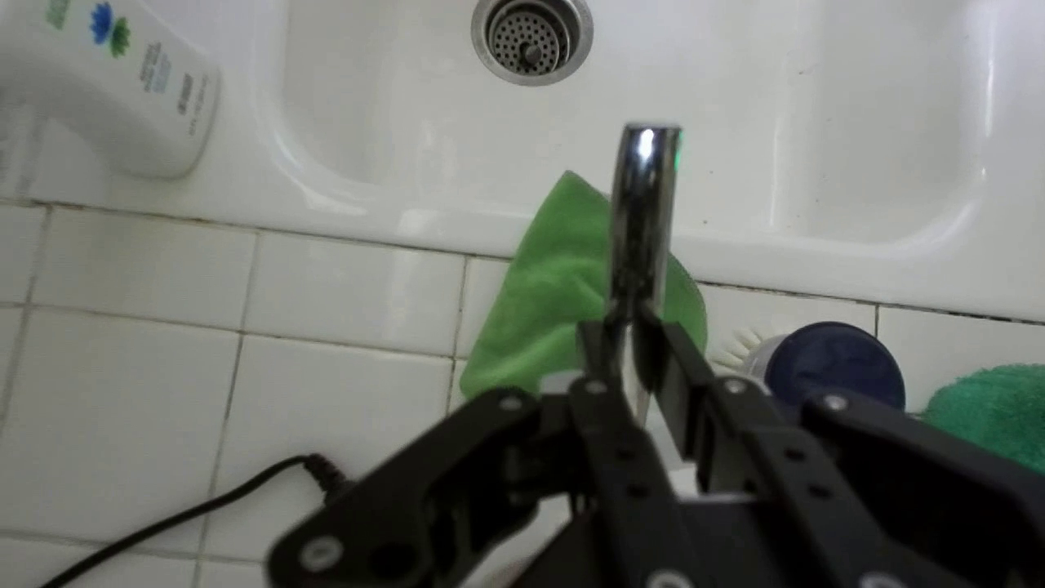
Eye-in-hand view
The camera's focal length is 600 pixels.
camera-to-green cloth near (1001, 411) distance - 28 cm
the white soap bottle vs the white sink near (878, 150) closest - The white soap bottle
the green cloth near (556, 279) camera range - 30 cm
